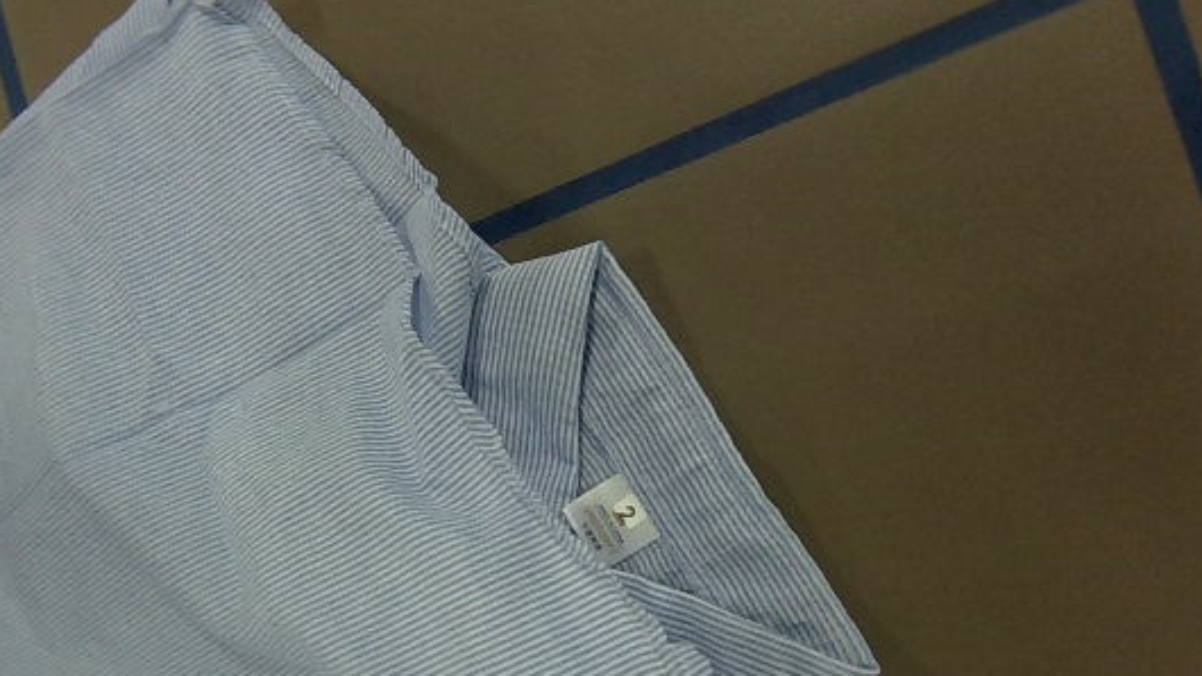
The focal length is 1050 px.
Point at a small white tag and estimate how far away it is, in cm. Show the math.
Position in the image: (606, 516)
Edge pixels: (592, 490), (630, 552)
Size in the image = sqrt((630 - 592)**2 + (552 - 490)**2) = 73 px
Real size ~ 2.3 cm
Distance = focal length * real size / size in the image = 1050 * 2.3 / 73 = 33.1 cm
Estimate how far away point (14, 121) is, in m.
0.426
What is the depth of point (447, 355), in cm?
34.2
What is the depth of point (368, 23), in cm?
37.7
